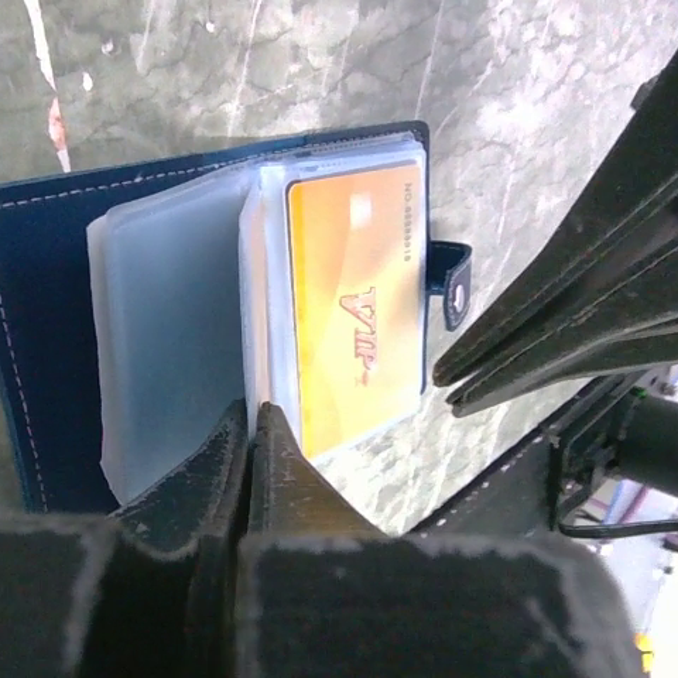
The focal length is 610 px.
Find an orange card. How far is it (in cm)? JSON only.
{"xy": [358, 212], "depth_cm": 17.9}
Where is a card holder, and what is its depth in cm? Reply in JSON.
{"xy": [24, 218], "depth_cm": 12.4}
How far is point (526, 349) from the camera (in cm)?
13.2
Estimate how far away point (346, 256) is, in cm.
18.0
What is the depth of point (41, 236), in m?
0.126
